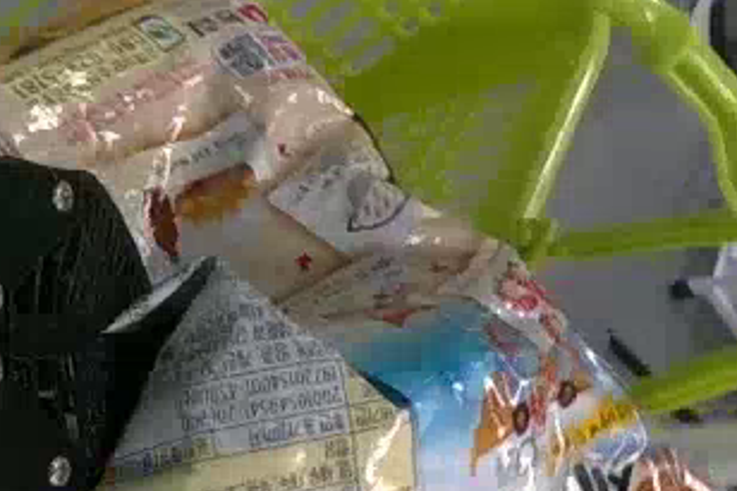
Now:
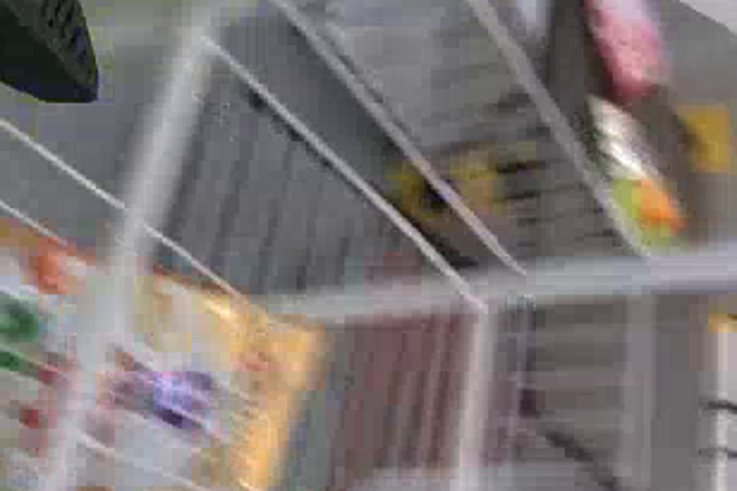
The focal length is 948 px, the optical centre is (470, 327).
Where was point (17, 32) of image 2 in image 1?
moved
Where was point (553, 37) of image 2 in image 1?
out of view
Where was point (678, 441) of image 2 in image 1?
out of view
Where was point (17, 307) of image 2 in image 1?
out of view
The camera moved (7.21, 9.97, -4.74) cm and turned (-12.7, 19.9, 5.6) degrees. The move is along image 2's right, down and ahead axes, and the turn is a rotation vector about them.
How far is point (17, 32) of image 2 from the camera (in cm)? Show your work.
Match in image 1: it moved, so can't triangulate
Depth by eye ≈ 13.7 cm
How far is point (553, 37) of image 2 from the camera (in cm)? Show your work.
Match in image 1: out of view, so can't triangulate
Depth by eye ≈ 125.0 cm
